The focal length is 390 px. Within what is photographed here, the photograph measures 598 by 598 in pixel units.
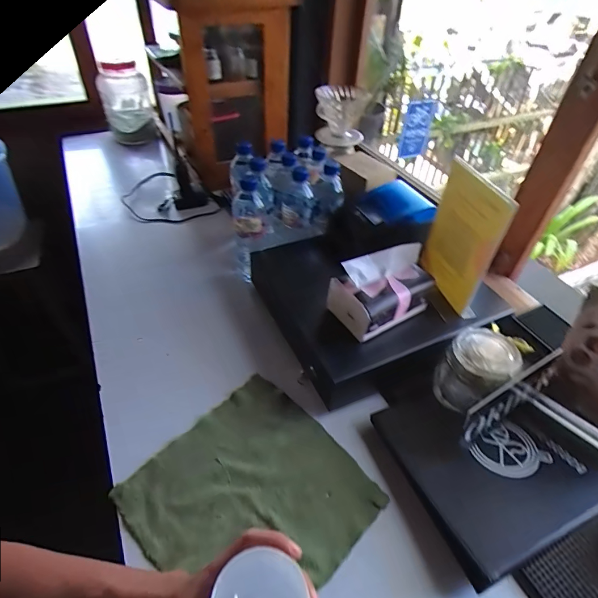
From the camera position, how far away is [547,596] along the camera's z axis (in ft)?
1.470

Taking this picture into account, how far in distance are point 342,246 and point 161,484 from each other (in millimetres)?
500

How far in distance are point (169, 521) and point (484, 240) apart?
1.929 feet

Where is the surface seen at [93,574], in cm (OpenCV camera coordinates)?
(-20.0, 26.9, 37.6)

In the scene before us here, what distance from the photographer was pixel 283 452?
559 mm

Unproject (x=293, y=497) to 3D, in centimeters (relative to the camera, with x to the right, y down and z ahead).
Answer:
(-0.7, 26.6, 51.8)

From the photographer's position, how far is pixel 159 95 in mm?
1137

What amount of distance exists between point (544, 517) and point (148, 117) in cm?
137.5

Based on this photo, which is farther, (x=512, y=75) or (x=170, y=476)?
(x=512, y=75)

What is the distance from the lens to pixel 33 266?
117.8cm

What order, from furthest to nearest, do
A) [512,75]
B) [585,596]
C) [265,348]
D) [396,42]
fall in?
[512,75]
[396,42]
[265,348]
[585,596]

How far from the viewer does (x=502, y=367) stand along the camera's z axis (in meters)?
0.543

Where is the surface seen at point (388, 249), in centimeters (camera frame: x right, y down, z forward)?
(14.0, -7.7, 60.2)

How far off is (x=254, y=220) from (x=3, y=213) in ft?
2.657

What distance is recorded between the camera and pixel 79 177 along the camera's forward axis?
1.303 meters

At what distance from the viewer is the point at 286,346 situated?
819 mm

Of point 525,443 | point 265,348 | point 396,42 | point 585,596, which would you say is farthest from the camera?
point 396,42

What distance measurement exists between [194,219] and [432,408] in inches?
27.54

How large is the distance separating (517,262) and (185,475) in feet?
2.346

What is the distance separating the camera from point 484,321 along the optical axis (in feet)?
2.141

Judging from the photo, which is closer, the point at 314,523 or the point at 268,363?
the point at 314,523

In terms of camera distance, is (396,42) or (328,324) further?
(396,42)

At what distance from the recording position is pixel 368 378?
627 millimetres
